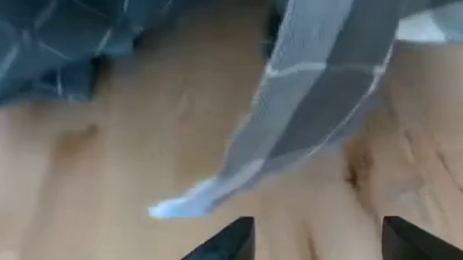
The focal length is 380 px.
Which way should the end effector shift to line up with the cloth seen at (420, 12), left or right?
right
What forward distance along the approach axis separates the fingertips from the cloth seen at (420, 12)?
6.5 centimeters
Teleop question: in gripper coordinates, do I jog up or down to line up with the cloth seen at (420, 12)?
up
